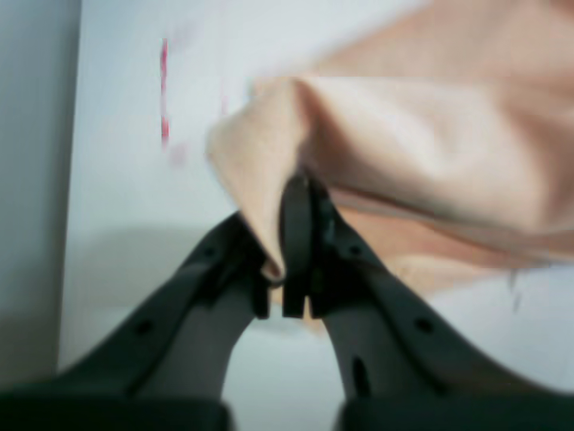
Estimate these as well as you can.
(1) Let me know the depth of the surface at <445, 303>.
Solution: 226 millimetres
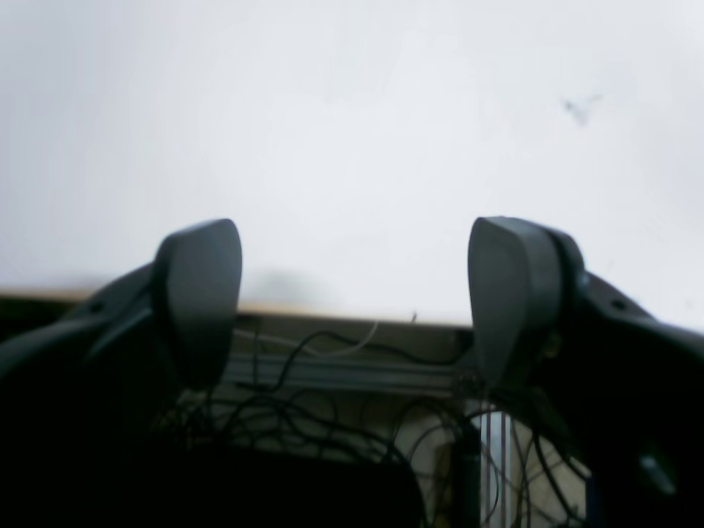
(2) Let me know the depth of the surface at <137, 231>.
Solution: 192 millimetres
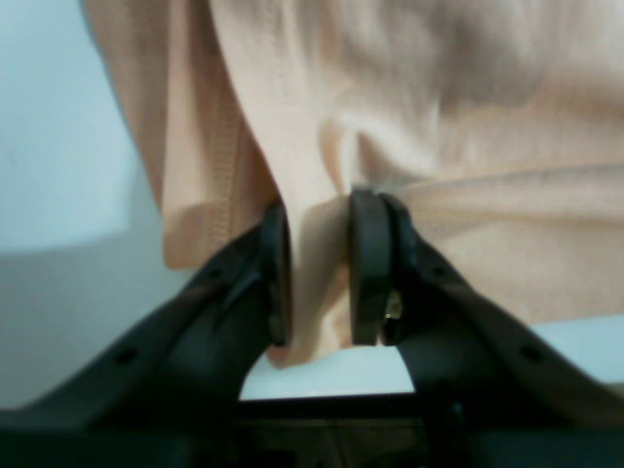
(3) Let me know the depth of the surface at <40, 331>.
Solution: 158 millimetres
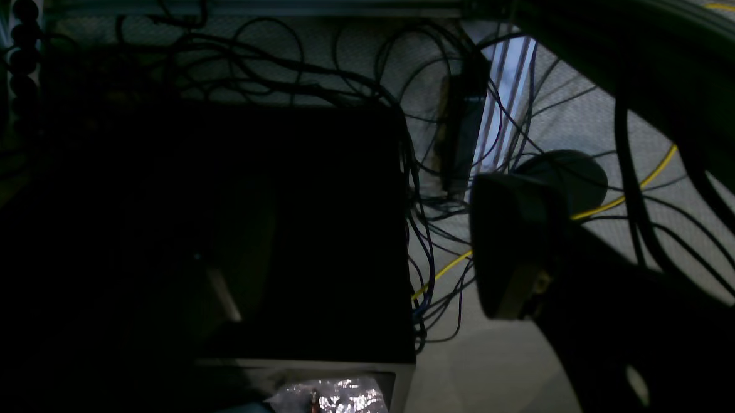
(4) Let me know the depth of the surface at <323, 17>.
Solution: 552 millimetres
